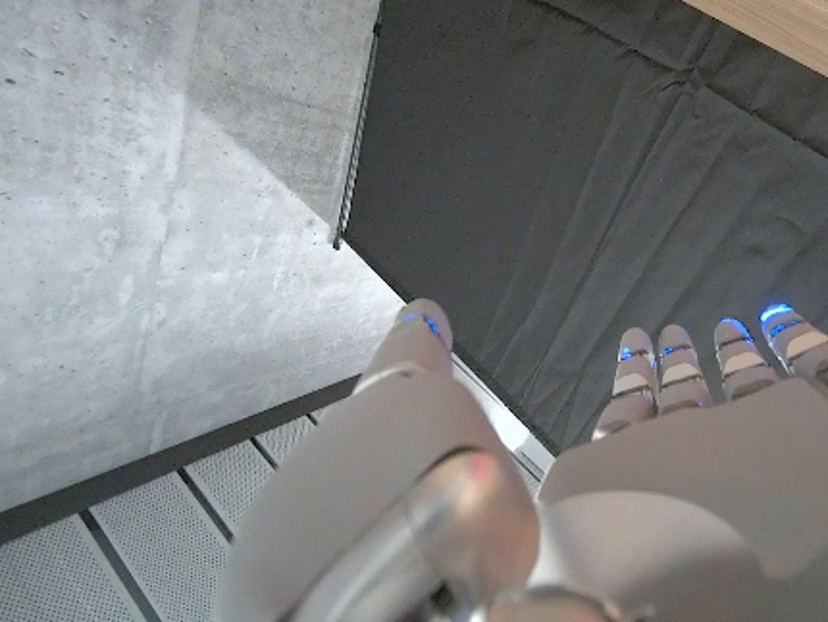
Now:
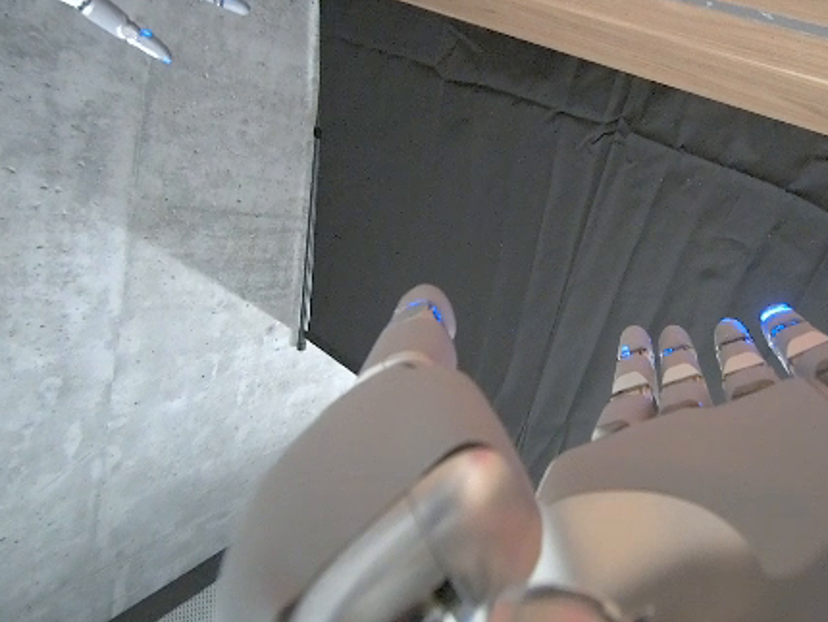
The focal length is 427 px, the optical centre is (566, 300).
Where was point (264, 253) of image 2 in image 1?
[312, 146]
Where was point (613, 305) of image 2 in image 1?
[649, 265]
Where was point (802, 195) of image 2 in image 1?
out of view
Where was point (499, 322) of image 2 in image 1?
[532, 259]
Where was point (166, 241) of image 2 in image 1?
[222, 117]
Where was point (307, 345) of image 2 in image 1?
[342, 245]
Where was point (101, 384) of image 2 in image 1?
[153, 243]
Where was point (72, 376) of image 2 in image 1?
[128, 231]
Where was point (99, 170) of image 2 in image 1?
[164, 31]
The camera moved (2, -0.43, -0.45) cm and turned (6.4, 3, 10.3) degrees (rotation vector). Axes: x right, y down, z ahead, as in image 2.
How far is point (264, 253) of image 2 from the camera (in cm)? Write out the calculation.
In image 1: (312, 146)
Lens distortion: small, but non-square pixels can throw off triangulation
Estimated depth: about 111.5 cm
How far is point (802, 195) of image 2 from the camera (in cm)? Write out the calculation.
In image 1: out of view, so can't triangulate
Estimated depth: about 67.8 cm
